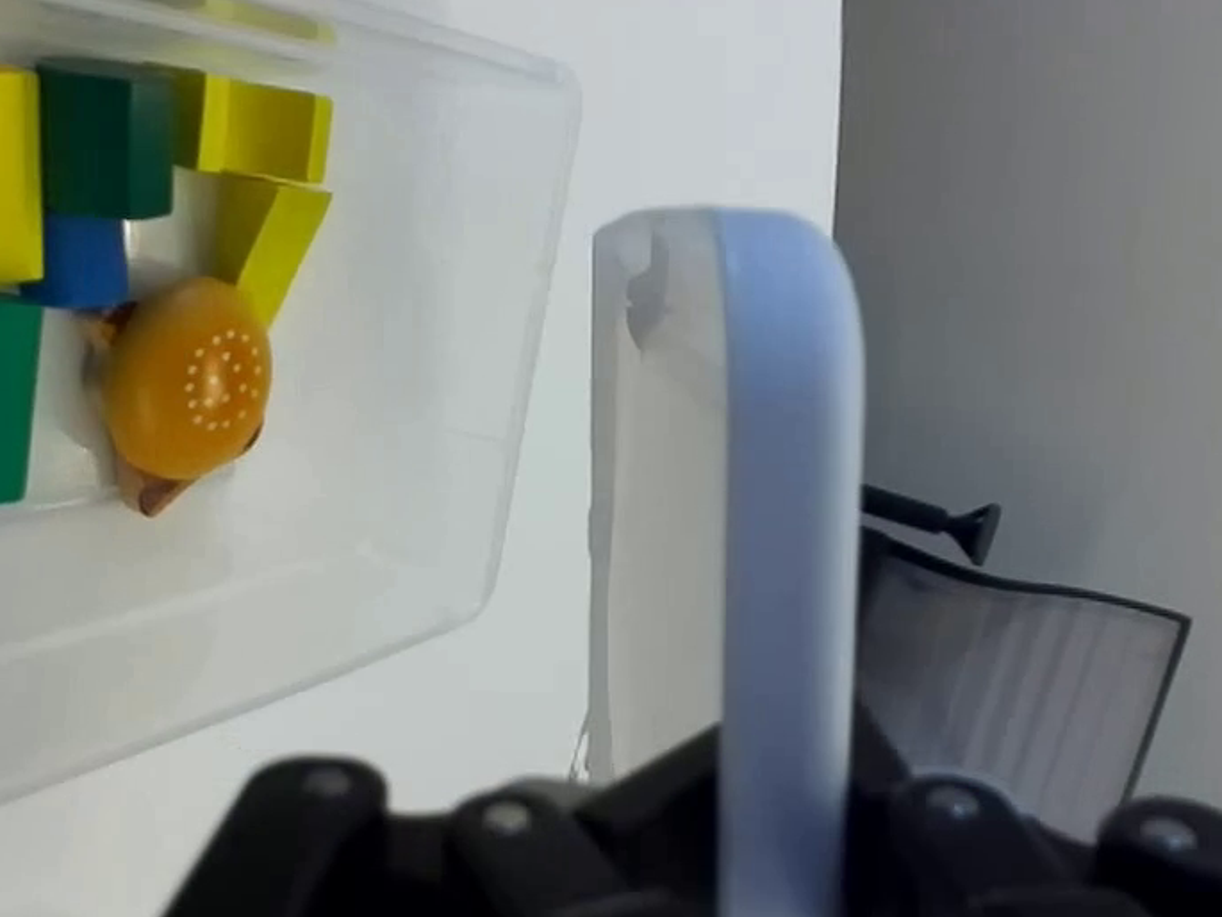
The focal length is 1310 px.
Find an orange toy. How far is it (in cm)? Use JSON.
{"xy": [189, 354], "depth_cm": 46.0}
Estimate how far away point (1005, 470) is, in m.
2.882
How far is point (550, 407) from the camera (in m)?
0.747
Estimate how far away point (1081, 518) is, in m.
2.829
